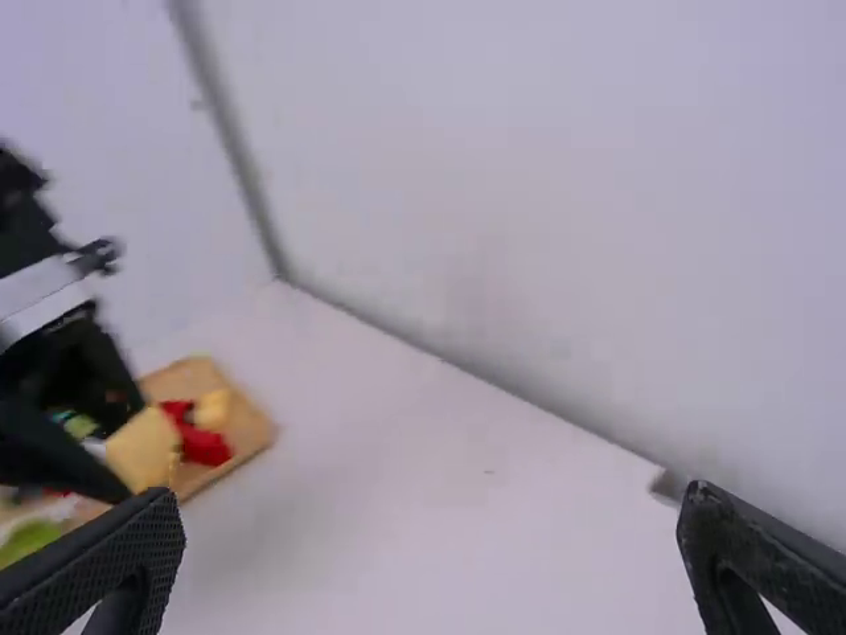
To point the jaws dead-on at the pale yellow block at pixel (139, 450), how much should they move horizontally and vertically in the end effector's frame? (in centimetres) left by 14.4 and down by 9.7
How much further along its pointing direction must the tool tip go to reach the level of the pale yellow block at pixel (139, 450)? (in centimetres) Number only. 13.4
